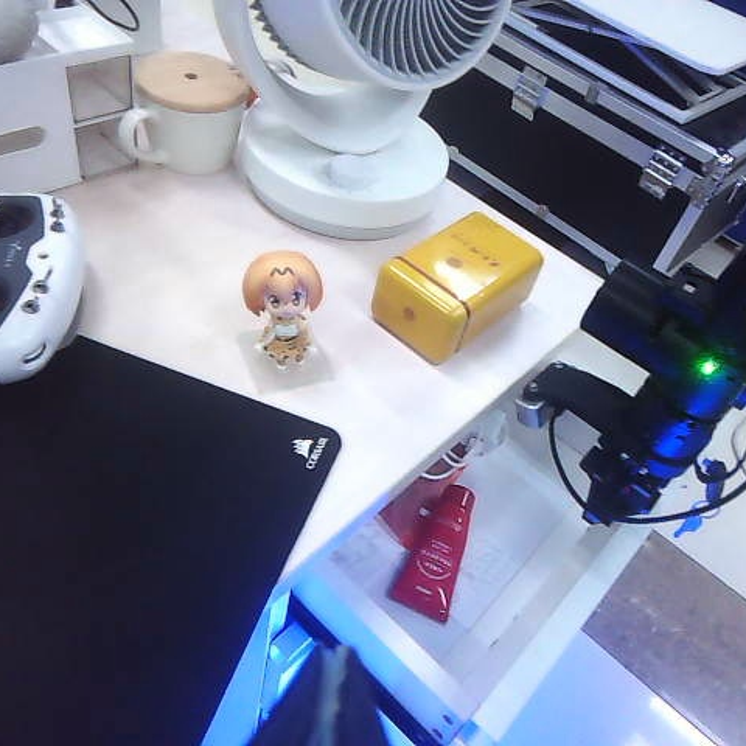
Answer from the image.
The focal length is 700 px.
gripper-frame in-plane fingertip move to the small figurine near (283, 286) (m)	left: 0.075; down: 0.101
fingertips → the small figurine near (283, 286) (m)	0.404
